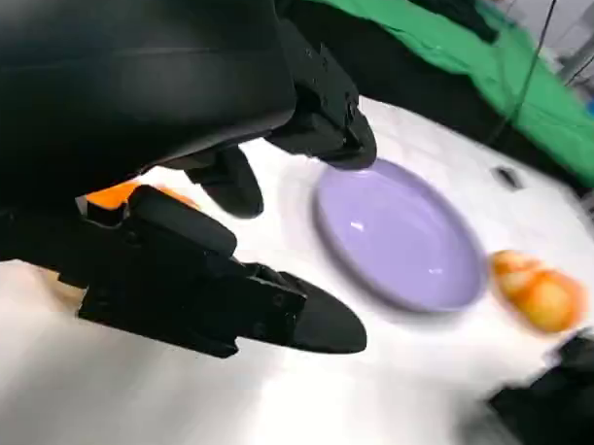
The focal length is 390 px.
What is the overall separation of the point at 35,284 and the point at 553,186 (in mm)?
840

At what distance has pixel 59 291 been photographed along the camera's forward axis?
227mm

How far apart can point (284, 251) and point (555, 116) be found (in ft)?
2.215

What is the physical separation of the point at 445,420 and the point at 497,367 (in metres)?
0.093

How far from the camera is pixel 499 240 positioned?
0.500m

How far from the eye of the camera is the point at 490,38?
0.885 m

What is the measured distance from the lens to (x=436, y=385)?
0.988 ft

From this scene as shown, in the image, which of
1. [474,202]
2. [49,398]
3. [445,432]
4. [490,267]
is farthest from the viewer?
[474,202]

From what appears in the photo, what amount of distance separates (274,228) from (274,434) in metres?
0.165

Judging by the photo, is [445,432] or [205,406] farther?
[445,432]

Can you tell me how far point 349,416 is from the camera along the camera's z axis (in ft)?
0.834

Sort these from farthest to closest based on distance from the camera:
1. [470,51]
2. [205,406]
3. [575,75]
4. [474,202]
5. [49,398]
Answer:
[575,75] → [470,51] → [474,202] → [205,406] → [49,398]

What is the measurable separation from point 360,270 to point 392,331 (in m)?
0.058

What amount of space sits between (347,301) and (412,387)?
0.266 ft

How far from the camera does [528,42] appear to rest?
1139 millimetres

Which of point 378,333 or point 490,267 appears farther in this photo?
point 490,267

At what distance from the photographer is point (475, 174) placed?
2.004ft

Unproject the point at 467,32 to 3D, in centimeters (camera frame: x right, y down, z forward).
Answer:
(37.5, -42.1, 82.9)

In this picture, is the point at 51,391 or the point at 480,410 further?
the point at 480,410

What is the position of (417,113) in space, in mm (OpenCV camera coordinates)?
(212, -193, 668)

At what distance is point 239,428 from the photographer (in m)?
0.220

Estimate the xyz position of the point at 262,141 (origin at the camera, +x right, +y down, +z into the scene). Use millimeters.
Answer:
(-38, -88, 415)

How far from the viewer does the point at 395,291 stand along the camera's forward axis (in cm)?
31.2
